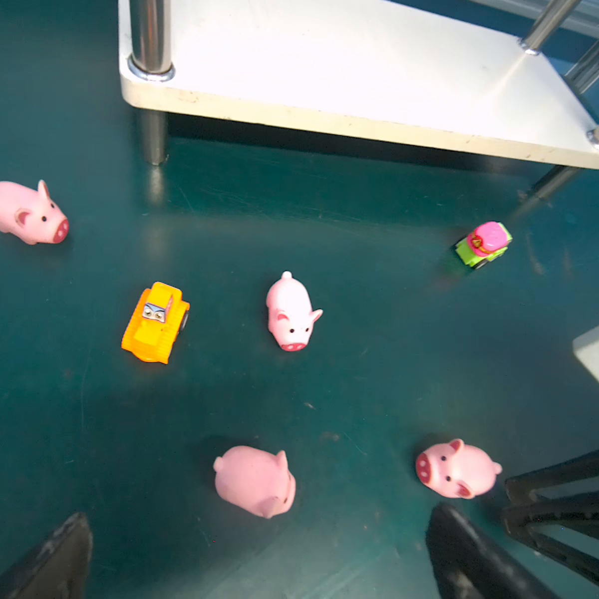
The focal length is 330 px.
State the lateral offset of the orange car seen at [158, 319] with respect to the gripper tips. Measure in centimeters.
5.4 centimeters left
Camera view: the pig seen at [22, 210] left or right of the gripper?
left
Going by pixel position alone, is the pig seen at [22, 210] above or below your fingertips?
above
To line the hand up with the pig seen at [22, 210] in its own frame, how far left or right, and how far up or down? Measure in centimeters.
13.9 centimeters left, then 5.8 centimeters up
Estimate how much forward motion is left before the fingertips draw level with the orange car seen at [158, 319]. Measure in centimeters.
about 11.7 centimeters
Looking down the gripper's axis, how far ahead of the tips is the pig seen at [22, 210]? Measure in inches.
about 6.0 inches
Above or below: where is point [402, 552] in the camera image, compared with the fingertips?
below
